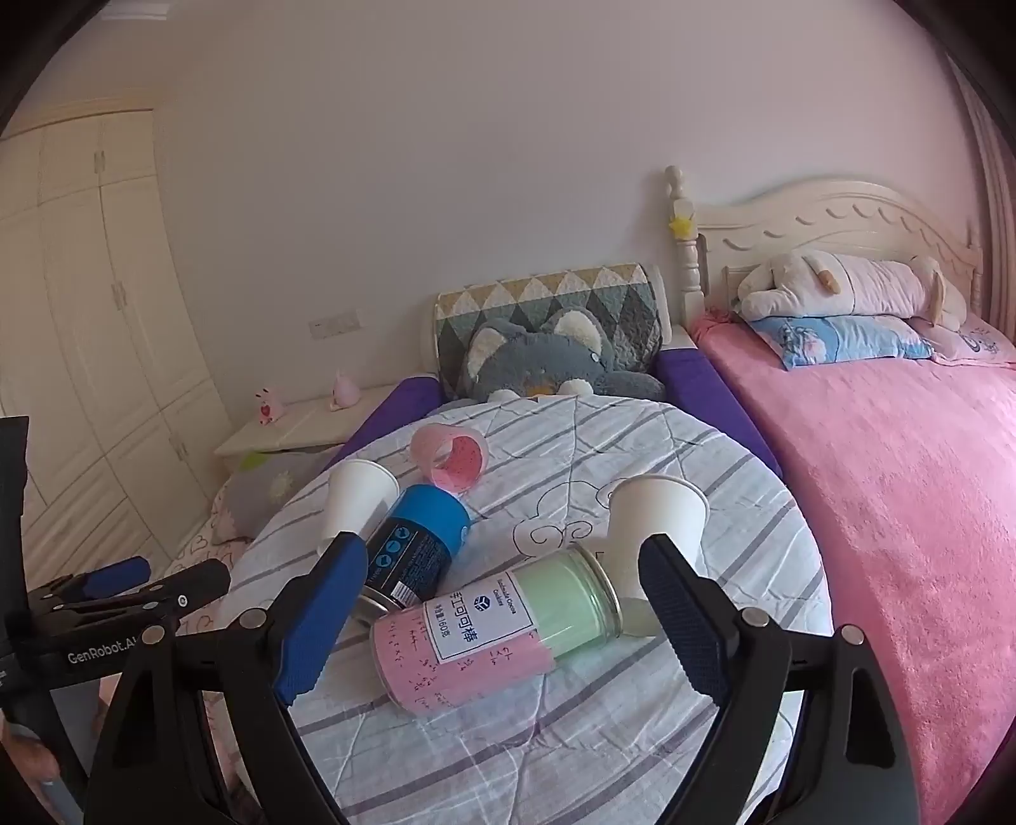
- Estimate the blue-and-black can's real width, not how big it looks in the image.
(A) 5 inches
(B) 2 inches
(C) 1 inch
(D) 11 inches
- B
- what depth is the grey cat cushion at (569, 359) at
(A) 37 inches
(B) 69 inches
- A
